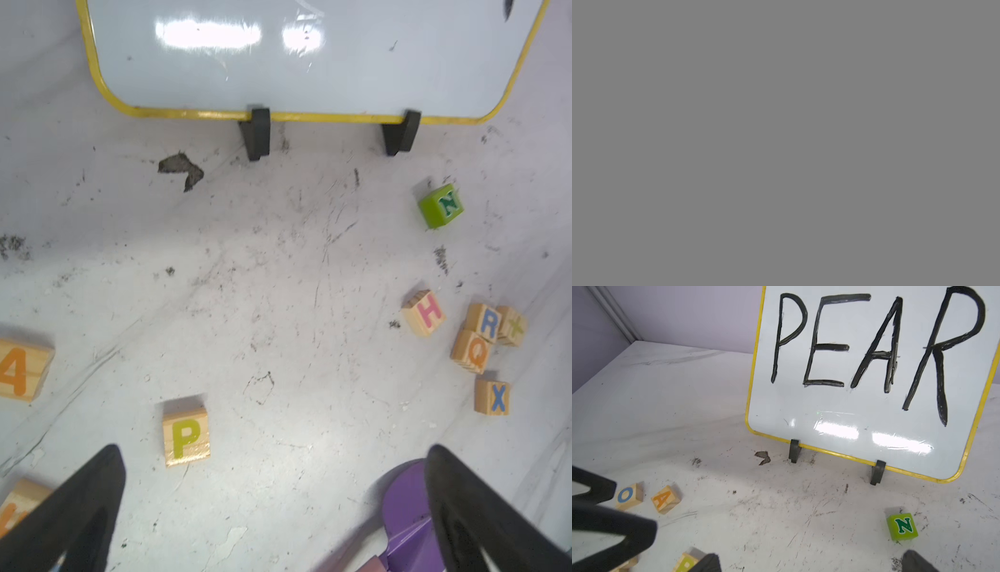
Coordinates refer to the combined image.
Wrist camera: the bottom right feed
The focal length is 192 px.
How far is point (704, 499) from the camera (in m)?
0.31
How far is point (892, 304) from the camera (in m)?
0.27
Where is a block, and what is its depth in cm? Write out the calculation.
Position in the image: (665, 499)
Edges: (658, 492), (671, 508)
Size in pixels = sqrt((671 - 658)^2 + (508 - 492)^2) = 21 px
Physical size: about 3.3 cm
Depth = focal length * physical size / size in pixels = 192 * 3.3 / 21 = 30.2 cm
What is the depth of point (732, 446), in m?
0.36
